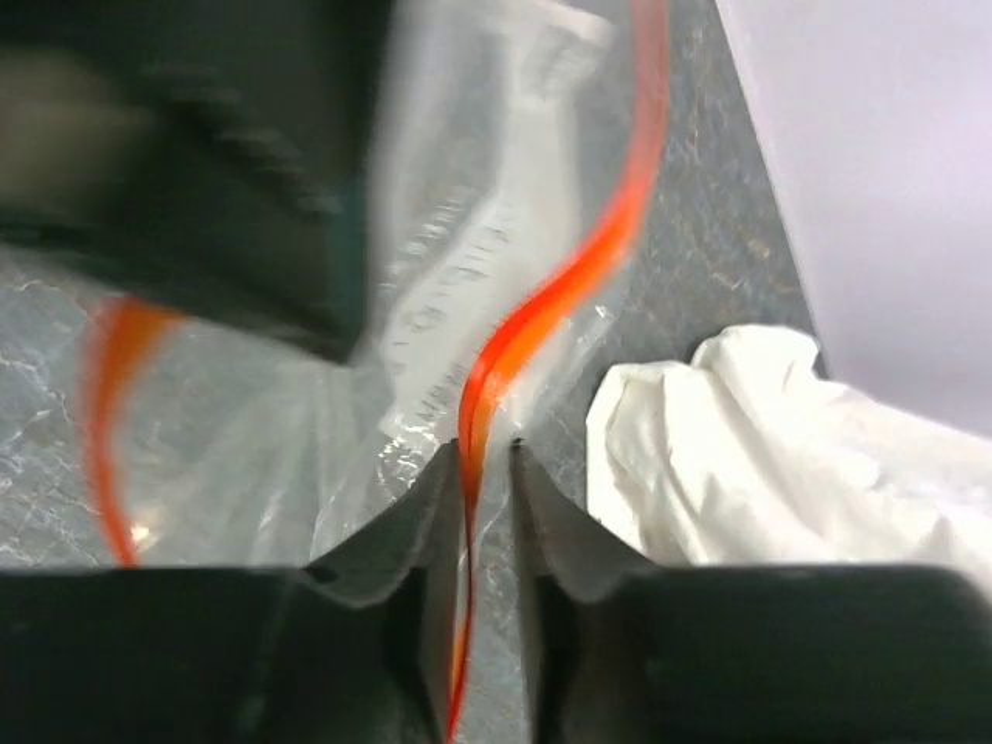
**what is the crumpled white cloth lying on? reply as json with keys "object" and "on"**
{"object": "white cloth", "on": "grey marbled surface"}

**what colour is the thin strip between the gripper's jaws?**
bright orange-red

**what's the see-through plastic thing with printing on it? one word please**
bag

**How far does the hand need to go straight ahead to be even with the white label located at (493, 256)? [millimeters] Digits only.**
231

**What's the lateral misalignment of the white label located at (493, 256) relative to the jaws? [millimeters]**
4 to the right

